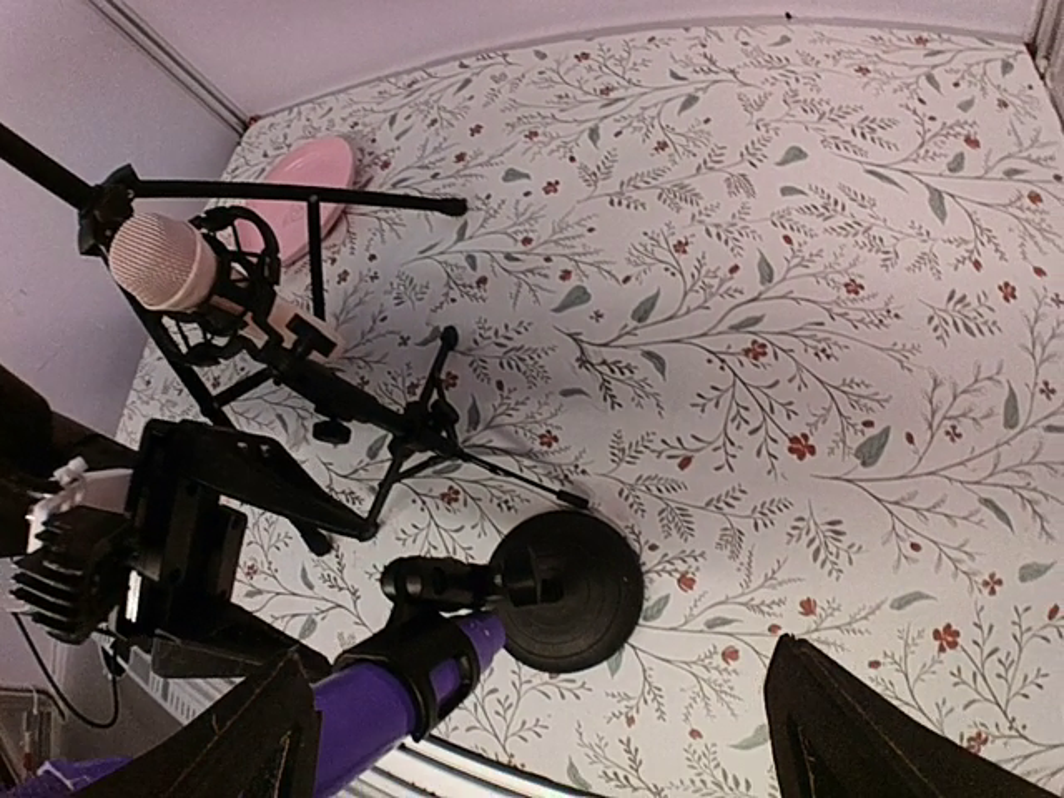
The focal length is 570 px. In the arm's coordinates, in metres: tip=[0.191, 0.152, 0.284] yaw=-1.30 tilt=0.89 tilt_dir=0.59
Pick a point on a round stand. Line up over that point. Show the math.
Round stand: at (586, 561)
Where the gripper would land: (700, 627)
Offset right in the picture: about -0.070 m
Offset up in the picture: about 0.050 m
Picture right, in the arm's axes = (cos(yaw), sin(yaw)) = (cos(-1.30), sin(-1.30)) = (0.267, -0.964)
Picture up, in the arm's axes = (-sin(yaw), cos(yaw)) = (0.964, 0.267)
Move = offset right * picture right + offset up * picture up = -0.070 * (0.267, -0.964) + 0.050 * (0.964, 0.267) = (0.030, 0.081) m
Goal = tip + move = (0.191, 0.152) + (0.030, 0.081) = (0.221, 0.233) m
Distance to move = sqrt(0.030^2 + 0.081^2) = 0.086 m
Lined up to begin with (within 0.02 m)? 0.086 >= 0.02, so no
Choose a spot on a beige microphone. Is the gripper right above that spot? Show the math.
Beige microphone: at (160, 258)
Where the gripper would land: (700, 627)
Offset right in the picture: about -0.206 m
Offset up in the picture: about 0.171 m
Picture right, in the arm's axes = (cos(yaw), sin(yaw)) = (cos(-1.30), sin(-1.30)) = (0.267, -0.964)
Picture up, in the arm's axes = (-sin(yaw), cos(yaw)) = (0.964, 0.267)
Move = offset right * picture right + offset up * picture up = -0.206 * (0.267, -0.964) + 0.171 * (0.964, 0.267) = (0.110, 0.244) m
Goal = tip + move = (0.191, 0.152) + (0.110, 0.244) = (0.301, 0.396) m
Distance to move = sqrt(0.110^2 + 0.244^2) = 0.268 m
Lined up (within 0.02 m)? 0.268 >= 0.02, so no
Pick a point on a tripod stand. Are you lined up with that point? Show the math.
Tripod stand: at (423, 428)
Where the gripper would land: (700, 627)
Offset right in the picture: about -0.160 m
Offset up in the picture: about 0.137 m
Picture right, in the arm's axes = (cos(yaw), sin(yaw)) = (cos(-1.30), sin(-1.30)) = (0.267, -0.964)
Picture up, in the arm's axes = (-sin(yaw), cos(yaw)) = (0.964, 0.267)
Move = offset right * picture right + offset up * picture up = -0.160 * (0.267, -0.964) + 0.137 * (0.964, 0.267) = (0.089, 0.191) m
Goal = tip + move = (0.191, 0.152) + (0.089, 0.191) = (0.280, 0.343) m
Distance to move = sqrt(0.089^2 + 0.191^2) = 0.211 m
Lined up (within 0.02 m)? 0.211 >= 0.02, so no
